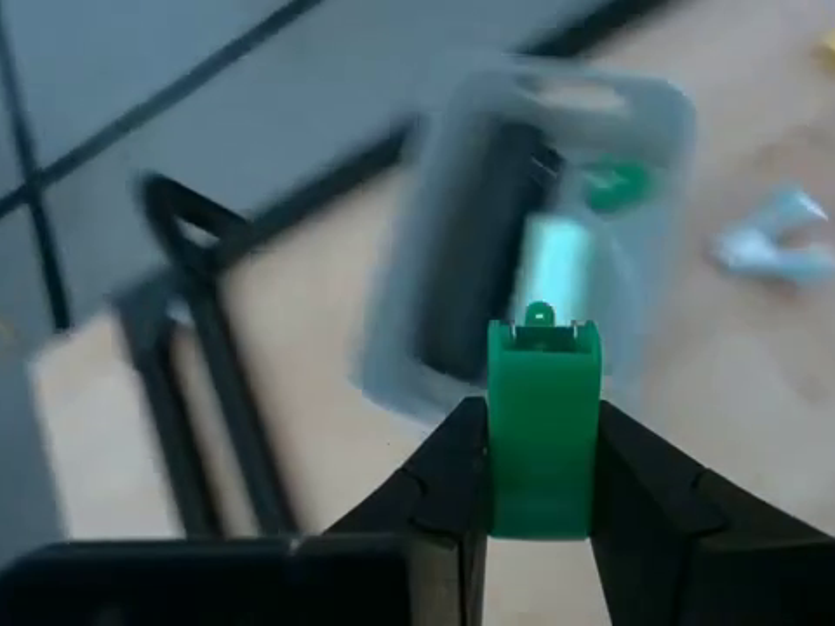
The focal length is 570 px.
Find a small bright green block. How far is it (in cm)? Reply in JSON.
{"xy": [545, 357], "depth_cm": 8.8}
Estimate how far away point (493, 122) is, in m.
0.31
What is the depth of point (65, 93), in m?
1.73
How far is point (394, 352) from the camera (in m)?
0.30
